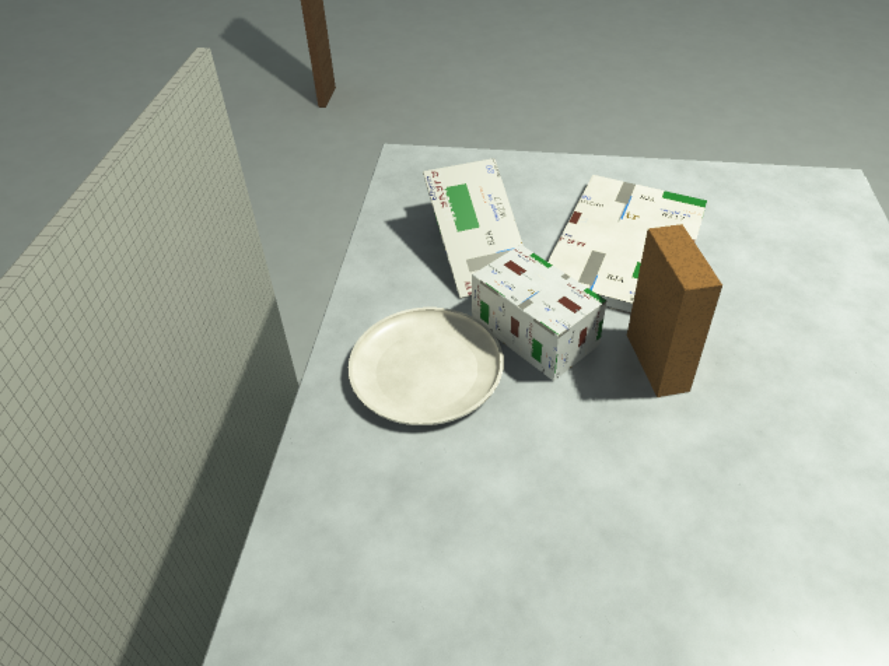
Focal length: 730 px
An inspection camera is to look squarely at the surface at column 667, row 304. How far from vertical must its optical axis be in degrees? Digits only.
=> 90
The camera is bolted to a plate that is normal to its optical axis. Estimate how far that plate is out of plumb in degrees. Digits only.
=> 46
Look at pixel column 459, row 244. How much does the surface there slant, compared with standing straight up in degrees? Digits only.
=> 60
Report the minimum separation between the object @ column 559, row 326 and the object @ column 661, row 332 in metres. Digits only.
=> 0.037
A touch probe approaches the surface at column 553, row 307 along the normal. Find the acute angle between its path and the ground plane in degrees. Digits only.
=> 90
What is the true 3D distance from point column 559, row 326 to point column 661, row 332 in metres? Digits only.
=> 0.108
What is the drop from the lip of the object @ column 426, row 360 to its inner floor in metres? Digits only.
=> 0.014
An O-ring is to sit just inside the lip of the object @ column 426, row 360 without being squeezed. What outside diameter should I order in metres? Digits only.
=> 0.165
